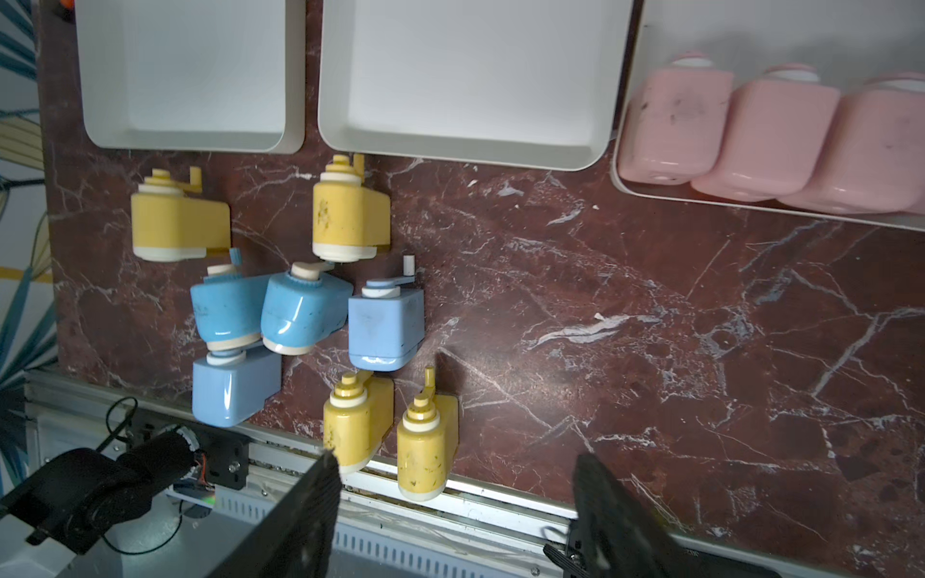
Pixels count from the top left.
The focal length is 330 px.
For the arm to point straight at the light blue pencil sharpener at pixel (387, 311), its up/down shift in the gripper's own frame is 61mm down.
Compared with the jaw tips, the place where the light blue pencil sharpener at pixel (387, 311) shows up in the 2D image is higher.
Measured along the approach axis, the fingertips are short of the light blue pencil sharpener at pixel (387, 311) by 185mm.
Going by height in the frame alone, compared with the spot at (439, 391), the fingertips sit lower.
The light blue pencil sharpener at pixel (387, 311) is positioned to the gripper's left.
